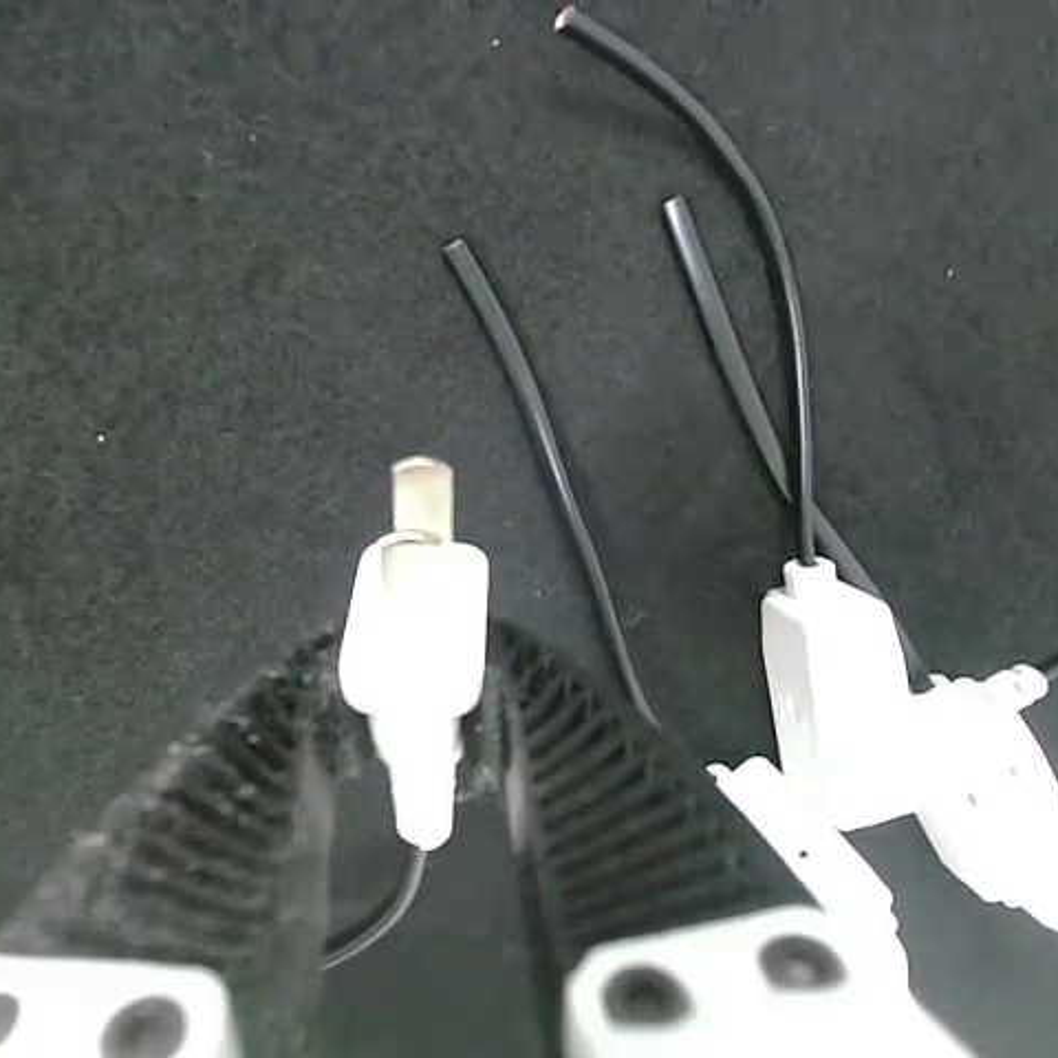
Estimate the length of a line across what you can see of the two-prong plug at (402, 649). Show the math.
Real size ≈ 1.8 cm
Opposite edges: (342, 639), (483, 664)
Size in pixels = √((483 − 342)² + (664 − 639)²) = 143 px
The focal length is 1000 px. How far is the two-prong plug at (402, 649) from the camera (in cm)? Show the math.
Distance from the camera = focal length × real size / size in pixels = 1000 × 1.8 / 143 = 12.6 cm
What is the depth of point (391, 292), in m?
0.189
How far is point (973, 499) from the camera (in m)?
0.227
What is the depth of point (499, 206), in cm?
18.9
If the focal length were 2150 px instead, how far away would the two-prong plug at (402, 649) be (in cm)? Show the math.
Distance from the camera = focal length × real size / size in pixels = 2150 × 1.8 / 143 = 27.1 cm
